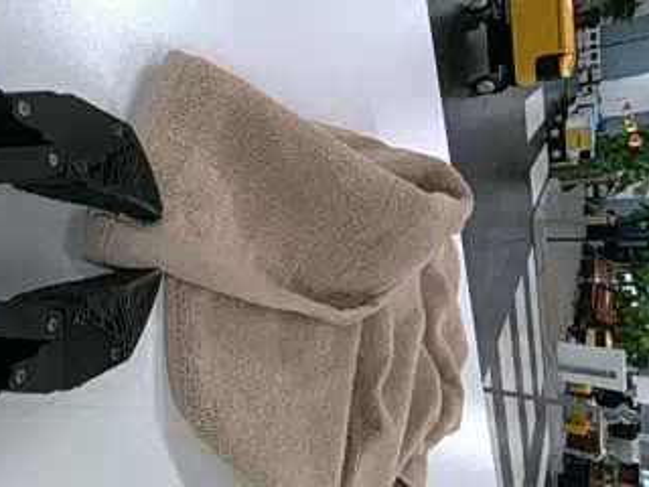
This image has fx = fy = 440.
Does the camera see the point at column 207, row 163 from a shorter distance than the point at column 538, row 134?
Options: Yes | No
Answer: Yes
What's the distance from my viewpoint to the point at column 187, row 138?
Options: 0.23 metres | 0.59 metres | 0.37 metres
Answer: 0.23 metres
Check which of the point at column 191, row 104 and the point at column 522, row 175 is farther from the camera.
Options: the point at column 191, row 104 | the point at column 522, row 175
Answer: the point at column 522, row 175
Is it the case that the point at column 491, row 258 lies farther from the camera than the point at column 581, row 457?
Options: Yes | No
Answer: No
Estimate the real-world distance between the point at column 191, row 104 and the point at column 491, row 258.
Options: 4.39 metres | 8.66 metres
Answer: 4.39 metres
